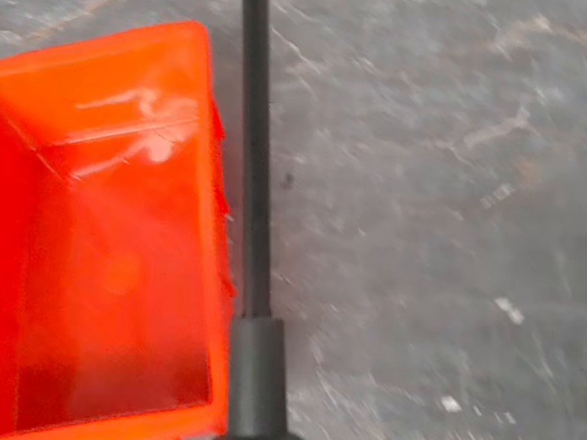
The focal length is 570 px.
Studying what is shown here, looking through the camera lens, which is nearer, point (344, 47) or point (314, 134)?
point (314, 134)

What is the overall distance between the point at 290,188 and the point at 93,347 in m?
0.13

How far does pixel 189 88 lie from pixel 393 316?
6.17 inches

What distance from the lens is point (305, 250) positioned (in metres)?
0.30

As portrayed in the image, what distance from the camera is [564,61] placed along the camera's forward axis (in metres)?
0.34

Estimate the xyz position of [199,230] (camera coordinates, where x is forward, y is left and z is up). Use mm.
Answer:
(308, 52, -7)

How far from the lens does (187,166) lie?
327 millimetres

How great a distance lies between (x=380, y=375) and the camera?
266 millimetres

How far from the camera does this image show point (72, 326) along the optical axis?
11.43 inches

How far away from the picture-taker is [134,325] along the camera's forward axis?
28.7 cm

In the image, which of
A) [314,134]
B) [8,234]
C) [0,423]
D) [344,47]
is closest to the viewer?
[0,423]

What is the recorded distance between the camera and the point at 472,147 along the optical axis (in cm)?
31.7

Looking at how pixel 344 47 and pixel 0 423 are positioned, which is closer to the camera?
pixel 0 423

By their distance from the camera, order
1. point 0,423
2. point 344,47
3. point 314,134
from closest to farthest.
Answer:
point 0,423
point 314,134
point 344,47

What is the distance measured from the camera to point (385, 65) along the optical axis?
350 millimetres

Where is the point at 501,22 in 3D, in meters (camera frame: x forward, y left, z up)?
(0.354, -0.120, 0.104)

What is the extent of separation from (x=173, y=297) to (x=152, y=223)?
44mm

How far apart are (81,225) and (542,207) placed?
246mm

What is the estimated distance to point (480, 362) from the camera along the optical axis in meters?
0.26

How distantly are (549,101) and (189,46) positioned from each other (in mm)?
194

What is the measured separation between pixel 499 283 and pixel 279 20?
20.7 centimetres

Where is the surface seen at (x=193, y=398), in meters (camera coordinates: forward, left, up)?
(0.266, 0.050, -0.082)
